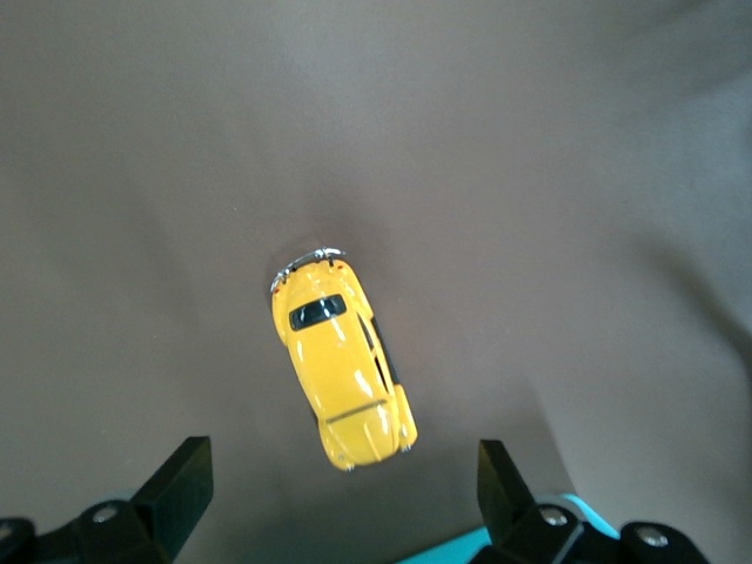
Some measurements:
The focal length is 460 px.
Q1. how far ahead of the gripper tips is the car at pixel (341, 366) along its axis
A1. 4.9 centimetres.

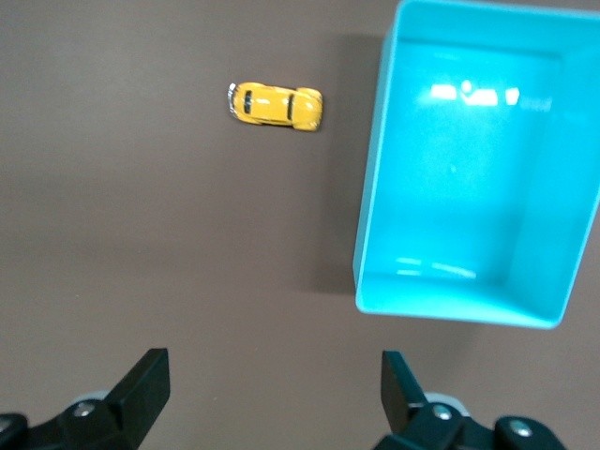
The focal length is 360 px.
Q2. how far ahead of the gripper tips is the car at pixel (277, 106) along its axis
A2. 28.1 centimetres.

